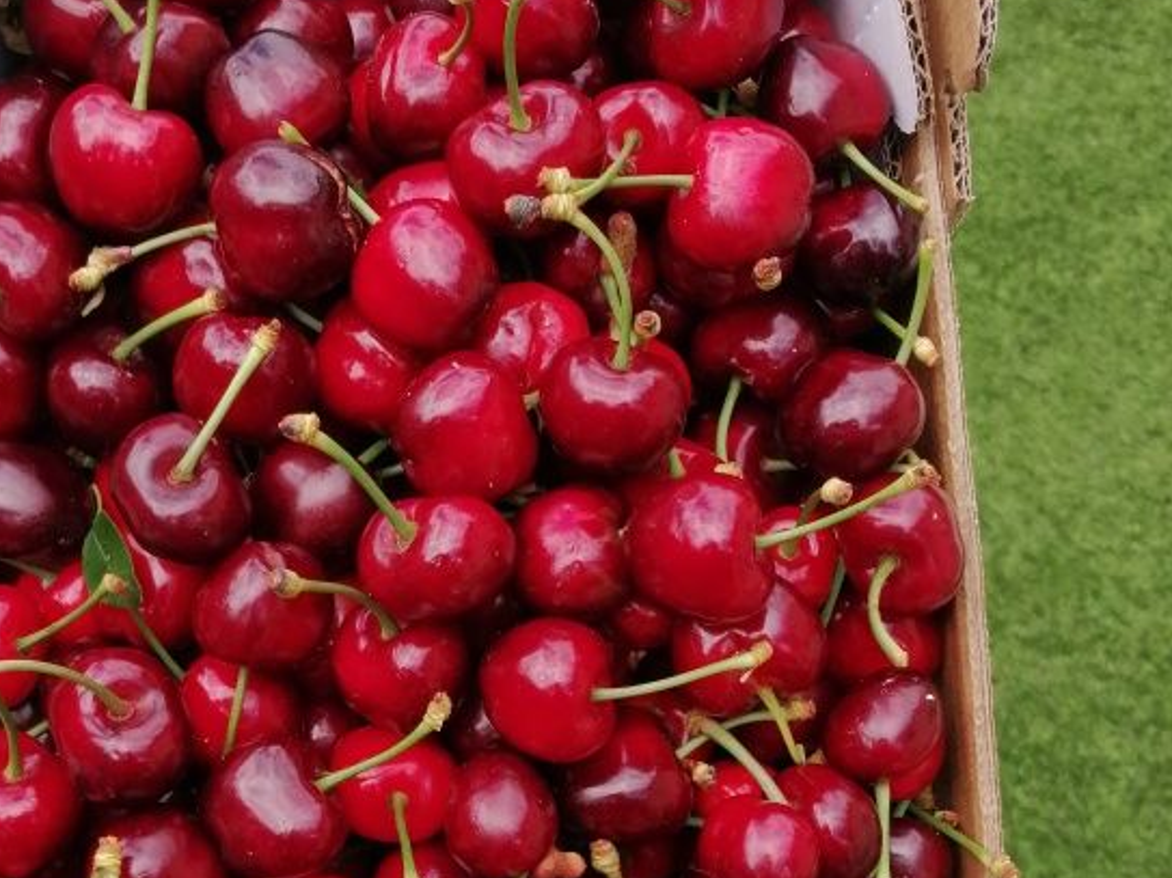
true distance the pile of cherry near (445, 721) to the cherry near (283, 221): 3.5 in
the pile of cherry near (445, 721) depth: 16.6 in
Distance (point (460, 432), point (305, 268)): 1.6 in
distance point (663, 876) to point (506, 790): 1.8 in
